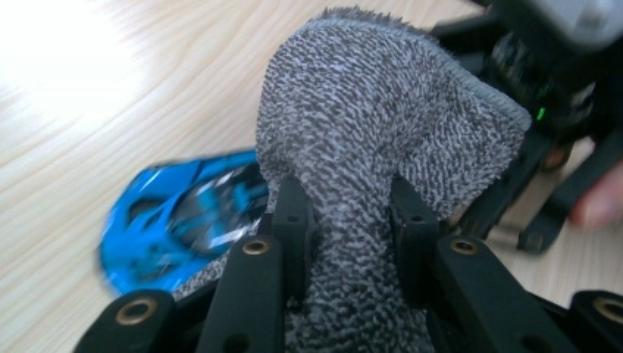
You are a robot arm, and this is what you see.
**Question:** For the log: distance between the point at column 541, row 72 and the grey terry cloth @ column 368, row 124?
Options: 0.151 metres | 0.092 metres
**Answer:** 0.092 metres

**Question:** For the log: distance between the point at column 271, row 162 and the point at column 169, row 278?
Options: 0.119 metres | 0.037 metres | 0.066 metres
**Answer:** 0.066 metres

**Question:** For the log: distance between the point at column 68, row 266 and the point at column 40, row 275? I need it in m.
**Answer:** 0.011 metres.

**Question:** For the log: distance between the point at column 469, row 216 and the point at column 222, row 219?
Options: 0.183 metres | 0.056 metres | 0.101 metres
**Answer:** 0.101 metres

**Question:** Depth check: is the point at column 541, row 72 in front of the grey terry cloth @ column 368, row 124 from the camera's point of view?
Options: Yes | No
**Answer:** No

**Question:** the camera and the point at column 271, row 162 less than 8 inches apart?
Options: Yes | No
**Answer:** Yes

